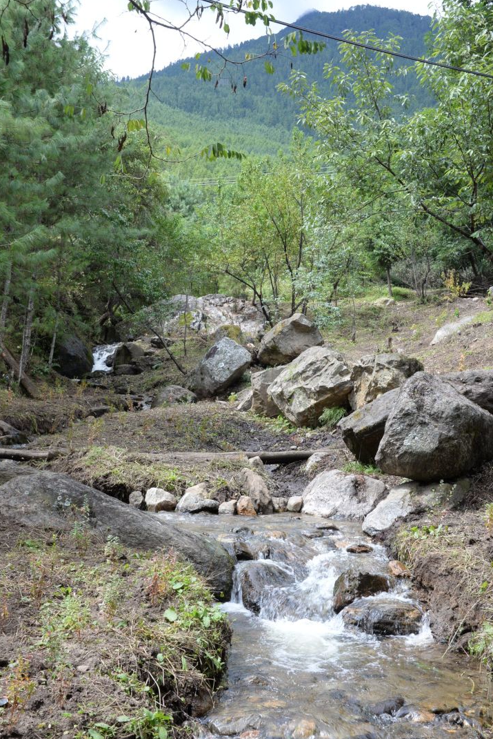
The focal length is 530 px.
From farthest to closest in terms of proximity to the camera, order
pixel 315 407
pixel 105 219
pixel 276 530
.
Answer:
pixel 105 219 > pixel 315 407 > pixel 276 530

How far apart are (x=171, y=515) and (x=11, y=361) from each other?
10.2 m

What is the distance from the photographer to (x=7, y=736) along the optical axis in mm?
2514

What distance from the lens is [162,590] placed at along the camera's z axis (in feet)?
13.0

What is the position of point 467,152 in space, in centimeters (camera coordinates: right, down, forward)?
(342, -336, 823)

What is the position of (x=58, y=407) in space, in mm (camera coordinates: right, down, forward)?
(-4958, 1002, 14066)

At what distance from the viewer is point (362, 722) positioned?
3.35 m

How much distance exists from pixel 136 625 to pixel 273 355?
44.9 feet

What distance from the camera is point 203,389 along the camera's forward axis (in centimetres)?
1677

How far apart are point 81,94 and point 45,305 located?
23.3ft

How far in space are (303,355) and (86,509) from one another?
8487 millimetres

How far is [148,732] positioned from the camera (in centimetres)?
280

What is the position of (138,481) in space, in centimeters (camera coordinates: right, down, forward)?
(-175, 182, 864)

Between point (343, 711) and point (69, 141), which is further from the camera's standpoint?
point (69, 141)

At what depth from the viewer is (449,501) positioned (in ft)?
20.6

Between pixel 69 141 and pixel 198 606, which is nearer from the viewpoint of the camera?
pixel 198 606

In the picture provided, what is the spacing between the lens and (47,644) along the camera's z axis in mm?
3138

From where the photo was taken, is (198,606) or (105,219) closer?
(198,606)

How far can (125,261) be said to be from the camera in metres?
19.5

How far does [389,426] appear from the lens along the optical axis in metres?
6.69

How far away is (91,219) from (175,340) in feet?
30.9

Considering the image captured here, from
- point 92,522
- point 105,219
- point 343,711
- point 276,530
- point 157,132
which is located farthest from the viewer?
point 157,132

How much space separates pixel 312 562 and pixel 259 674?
6.84ft
